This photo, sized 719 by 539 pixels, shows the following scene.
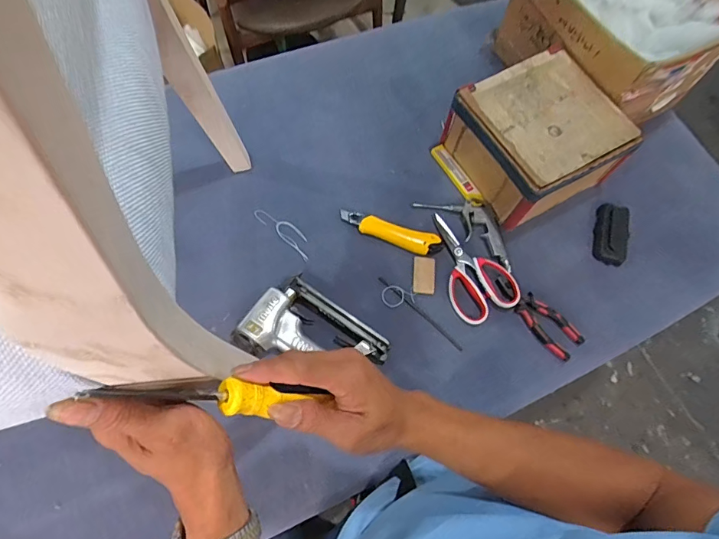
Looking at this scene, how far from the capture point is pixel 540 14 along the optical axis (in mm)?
794

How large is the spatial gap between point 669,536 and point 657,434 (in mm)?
1420

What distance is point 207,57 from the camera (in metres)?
1.353

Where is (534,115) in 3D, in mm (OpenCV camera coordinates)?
(279, -246, 706)

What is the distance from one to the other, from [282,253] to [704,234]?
0.759 meters

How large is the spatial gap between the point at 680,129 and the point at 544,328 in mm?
560

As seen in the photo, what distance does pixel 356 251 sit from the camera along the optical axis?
725 mm

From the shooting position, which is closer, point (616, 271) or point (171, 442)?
point (171, 442)

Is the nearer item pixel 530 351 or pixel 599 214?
pixel 530 351

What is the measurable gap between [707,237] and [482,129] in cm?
47.9

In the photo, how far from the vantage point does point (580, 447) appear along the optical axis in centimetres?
37.5

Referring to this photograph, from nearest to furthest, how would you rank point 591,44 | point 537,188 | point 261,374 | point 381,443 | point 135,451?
point 135,451
point 261,374
point 381,443
point 537,188
point 591,44

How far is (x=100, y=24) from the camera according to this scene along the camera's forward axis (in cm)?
26.5

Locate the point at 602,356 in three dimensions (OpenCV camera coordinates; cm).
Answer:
(38.1, 13.6, 69.3)

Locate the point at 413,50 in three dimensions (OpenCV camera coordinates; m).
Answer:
(0.117, -0.472, 0.954)

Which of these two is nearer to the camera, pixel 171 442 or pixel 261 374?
pixel 171 442

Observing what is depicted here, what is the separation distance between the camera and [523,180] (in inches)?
26.51

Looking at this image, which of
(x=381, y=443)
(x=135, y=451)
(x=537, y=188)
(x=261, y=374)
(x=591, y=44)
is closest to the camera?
(x=135, y=451)

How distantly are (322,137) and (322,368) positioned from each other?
1.967ft

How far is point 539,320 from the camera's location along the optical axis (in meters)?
0.694

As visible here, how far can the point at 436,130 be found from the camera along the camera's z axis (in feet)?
2.762

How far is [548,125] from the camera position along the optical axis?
0.703m

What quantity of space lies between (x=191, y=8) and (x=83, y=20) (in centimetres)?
142.5
